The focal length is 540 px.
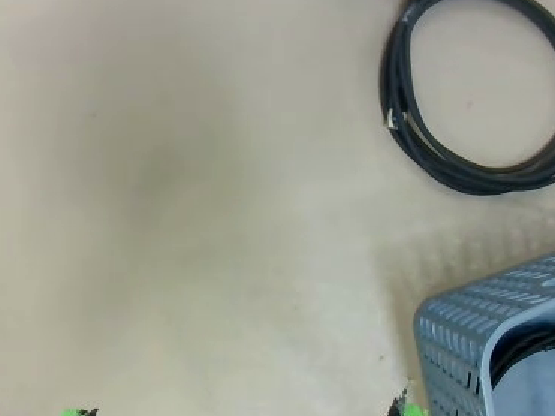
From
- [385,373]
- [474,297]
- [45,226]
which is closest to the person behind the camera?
[474,297]

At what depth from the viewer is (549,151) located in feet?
1.214

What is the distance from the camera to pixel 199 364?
0.346 meters

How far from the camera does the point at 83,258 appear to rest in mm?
339

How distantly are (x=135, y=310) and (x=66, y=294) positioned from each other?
0.159 feet

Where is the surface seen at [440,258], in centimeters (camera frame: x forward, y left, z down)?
(36.3, -11.4, 3.3)

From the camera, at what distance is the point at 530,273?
0.330m

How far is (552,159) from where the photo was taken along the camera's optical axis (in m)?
0.364

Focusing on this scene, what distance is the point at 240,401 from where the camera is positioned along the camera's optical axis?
0.348 meters

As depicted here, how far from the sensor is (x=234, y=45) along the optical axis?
35.0 cm

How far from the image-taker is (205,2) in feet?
1.145

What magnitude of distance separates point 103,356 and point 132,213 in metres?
0.099

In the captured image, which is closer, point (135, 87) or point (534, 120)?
point (135, 87)

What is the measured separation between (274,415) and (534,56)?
32.9cm

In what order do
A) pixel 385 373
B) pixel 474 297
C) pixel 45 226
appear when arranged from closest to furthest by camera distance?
pixel 474 297 → pixel 45 226 → pixel 385 373

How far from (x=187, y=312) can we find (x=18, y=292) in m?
0.118

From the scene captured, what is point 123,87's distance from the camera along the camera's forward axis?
0.343 m

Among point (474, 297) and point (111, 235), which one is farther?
point (111, 235)

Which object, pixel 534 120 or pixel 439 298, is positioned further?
pixel 534 120

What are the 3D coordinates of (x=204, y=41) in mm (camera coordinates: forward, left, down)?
(349, 48, -112)

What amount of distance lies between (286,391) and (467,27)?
0.291 meters

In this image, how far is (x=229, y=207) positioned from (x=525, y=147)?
0.221 metres

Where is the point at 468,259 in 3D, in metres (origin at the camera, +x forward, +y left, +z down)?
(0.365, -0.136, 0.034)
